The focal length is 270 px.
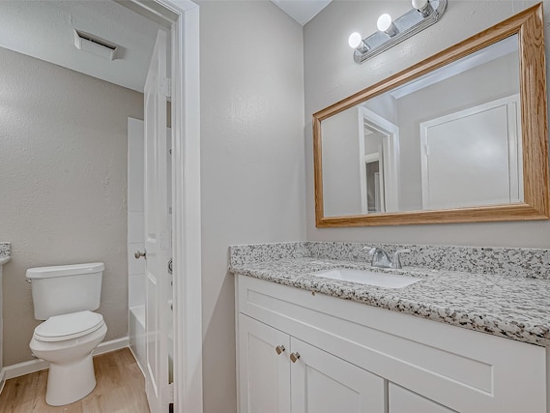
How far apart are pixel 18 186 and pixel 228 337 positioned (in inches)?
78.3

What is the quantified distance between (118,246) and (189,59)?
1.87 meters

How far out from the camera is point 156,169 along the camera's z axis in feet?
4.63

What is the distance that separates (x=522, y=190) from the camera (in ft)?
2.97

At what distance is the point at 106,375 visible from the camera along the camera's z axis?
6.63ft

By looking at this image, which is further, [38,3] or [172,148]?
[38,3]

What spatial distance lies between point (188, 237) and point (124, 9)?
1506mm

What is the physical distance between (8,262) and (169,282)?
1.54 meters

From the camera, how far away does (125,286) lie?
8.23 ft

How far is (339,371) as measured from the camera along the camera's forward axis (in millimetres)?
827

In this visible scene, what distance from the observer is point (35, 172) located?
215 cm

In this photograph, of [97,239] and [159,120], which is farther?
[97,239]

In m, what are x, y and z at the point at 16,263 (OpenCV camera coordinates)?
(-1.86, 0.41, 2.05)

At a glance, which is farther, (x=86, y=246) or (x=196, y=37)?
(x=86, y=246)

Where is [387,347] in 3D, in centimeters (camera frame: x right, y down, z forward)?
(30, 38, 71)

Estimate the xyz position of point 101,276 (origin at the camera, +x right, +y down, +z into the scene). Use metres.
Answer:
(-1.40, 0.56, 2.26)

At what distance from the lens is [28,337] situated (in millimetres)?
2103

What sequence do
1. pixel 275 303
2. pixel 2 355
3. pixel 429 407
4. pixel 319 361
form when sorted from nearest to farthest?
pixel 429 407 → pixel 319 361 → pixel 275 303 → pixel 2 355

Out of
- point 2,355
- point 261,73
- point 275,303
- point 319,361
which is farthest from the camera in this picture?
point 2,355

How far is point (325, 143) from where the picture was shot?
1631 millimetres

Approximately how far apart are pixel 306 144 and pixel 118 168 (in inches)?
70.4

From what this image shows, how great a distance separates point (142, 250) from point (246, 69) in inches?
73.6

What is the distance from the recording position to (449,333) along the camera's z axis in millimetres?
595
